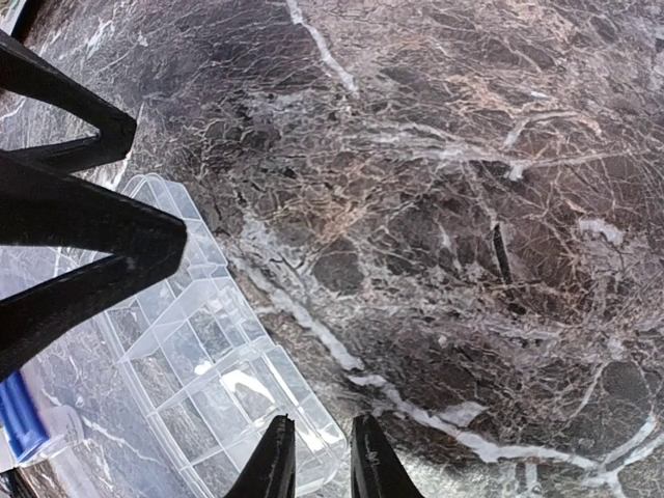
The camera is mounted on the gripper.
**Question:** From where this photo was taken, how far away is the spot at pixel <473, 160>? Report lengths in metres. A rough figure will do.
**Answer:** Approximately 0.09 metres.

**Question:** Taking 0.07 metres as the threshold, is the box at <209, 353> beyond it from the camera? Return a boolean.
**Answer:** True

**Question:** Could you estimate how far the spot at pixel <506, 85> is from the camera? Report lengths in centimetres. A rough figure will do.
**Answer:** Approximately 9 centimetres.

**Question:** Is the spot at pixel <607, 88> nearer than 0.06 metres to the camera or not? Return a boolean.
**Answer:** False

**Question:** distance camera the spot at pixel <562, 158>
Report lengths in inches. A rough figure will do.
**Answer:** Approximately 3 inches.

